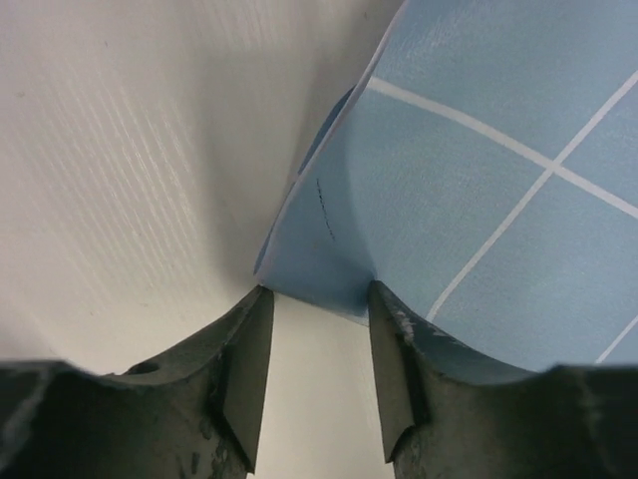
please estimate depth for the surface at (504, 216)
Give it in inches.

~5.2 inches

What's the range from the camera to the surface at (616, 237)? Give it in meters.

~0.139 meters

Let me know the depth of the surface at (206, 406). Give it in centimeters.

~6.4 centimeters

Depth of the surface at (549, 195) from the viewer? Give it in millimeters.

~129 millimeters

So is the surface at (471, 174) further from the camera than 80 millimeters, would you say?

Yes

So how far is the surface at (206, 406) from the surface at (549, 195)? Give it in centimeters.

~12.3 centimeters

